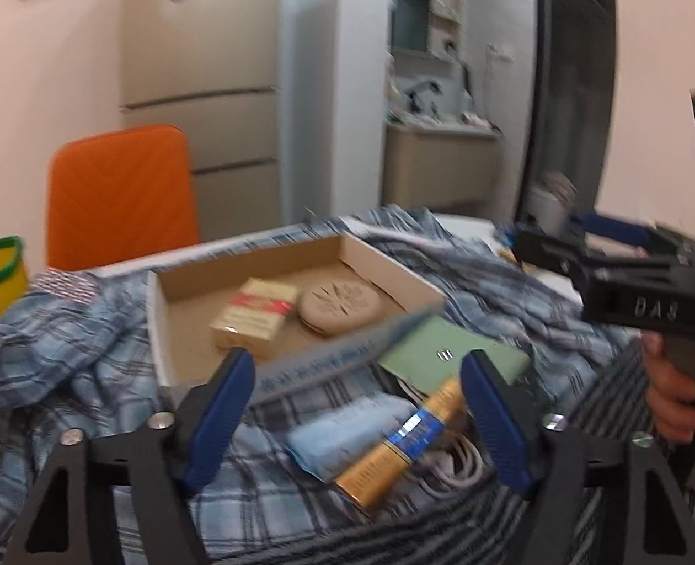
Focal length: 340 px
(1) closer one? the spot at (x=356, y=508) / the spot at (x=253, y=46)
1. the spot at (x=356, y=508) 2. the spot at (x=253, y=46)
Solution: 1.
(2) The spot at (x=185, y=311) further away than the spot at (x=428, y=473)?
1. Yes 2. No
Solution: 1.
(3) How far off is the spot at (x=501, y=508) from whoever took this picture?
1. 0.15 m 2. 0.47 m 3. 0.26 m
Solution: 1.
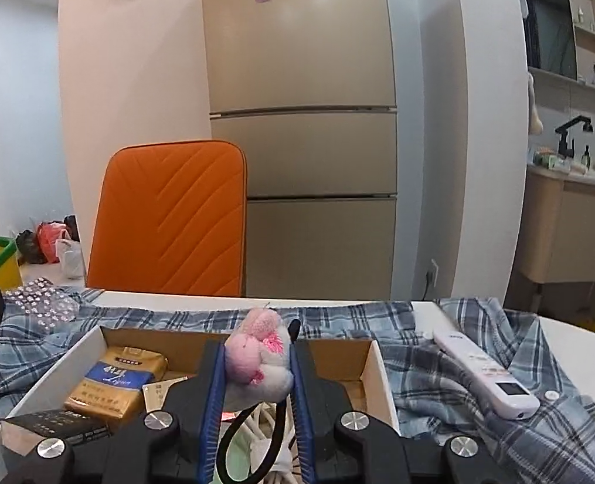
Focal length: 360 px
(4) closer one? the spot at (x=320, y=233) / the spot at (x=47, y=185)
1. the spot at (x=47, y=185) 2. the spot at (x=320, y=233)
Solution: 2.
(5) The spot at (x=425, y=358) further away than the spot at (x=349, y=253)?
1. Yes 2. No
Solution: 2.
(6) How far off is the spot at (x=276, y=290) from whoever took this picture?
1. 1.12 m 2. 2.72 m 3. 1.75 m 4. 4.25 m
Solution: 1.
